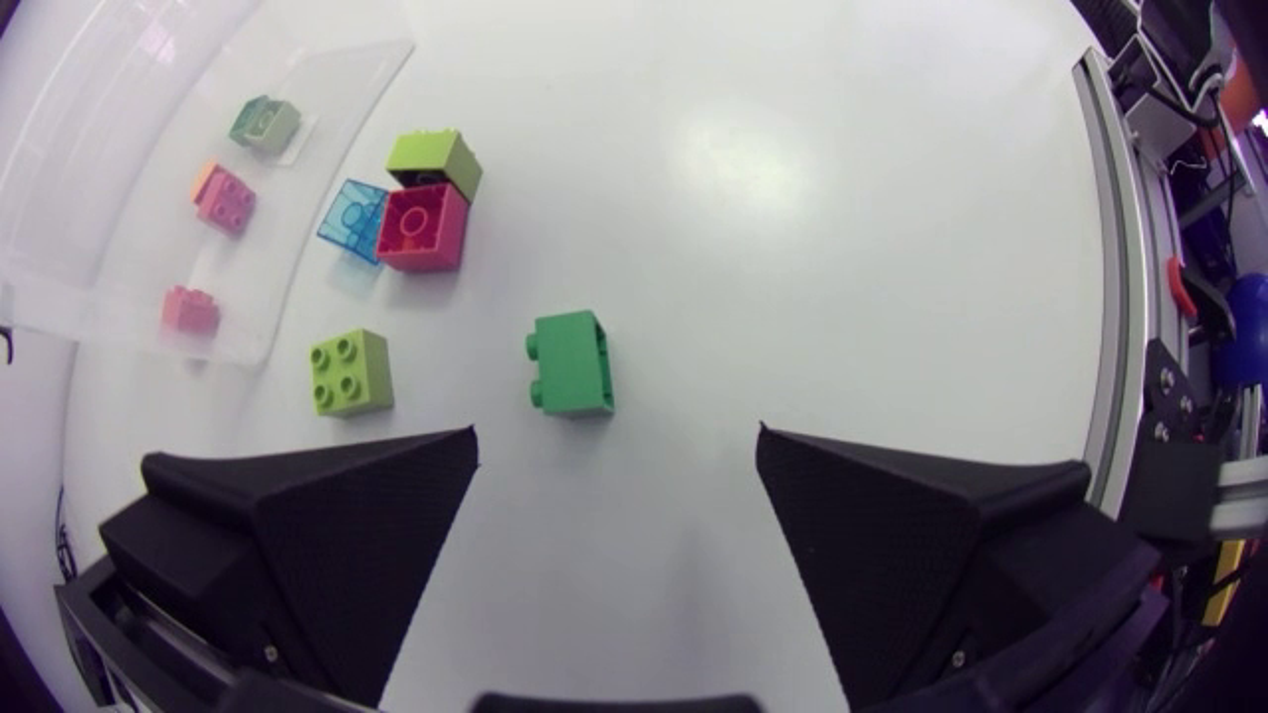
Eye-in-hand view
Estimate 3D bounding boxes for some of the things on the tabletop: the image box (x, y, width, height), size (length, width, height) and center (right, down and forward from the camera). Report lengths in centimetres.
green toy block: [309, 329, 85, 89]; [3.4, 3.2, 2.3]; [-12.0, 1.1, 16.5] cm
green toy block: [386, 129, 95, 75]; [3.3, 2.1, 3.2]; [-8.7, -8.2, 17.4] cm

